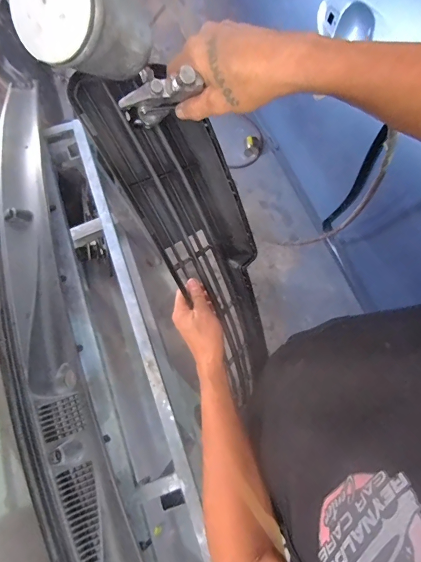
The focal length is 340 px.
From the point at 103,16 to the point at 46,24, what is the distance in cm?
4.6

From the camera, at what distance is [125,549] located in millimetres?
551

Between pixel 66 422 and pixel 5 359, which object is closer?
pixel 66 422

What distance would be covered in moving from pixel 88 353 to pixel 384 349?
22.85 inches

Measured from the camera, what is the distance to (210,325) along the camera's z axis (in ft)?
1.67

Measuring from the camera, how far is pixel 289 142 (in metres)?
1.04

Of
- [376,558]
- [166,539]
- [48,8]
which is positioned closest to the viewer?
[376,558]

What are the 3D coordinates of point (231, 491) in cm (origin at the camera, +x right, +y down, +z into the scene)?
(2.3, 23.9, 38.7)

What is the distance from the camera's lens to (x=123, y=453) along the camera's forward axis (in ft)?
2.13

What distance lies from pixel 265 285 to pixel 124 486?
3.291ft

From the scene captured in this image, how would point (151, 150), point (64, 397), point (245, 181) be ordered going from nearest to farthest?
point (151, 150)
point (64, 397)
point (245, 181)

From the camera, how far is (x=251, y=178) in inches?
63.14

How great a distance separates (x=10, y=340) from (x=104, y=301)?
2.676ft

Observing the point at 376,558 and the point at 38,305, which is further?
the point at 38,305

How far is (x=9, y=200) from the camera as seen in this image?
754 millimetres

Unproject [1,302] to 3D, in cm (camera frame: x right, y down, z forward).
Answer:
(-43.6, 4.5, 71.1)

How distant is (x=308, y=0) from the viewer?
3.668 ft

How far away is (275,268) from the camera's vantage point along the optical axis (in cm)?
151.3

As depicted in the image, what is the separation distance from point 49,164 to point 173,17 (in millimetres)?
1593

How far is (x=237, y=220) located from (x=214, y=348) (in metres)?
0.21

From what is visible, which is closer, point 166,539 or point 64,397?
point 64,397

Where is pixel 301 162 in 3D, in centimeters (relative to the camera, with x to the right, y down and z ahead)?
(28.1, -36.6, 105.8)

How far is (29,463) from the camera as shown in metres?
0.62
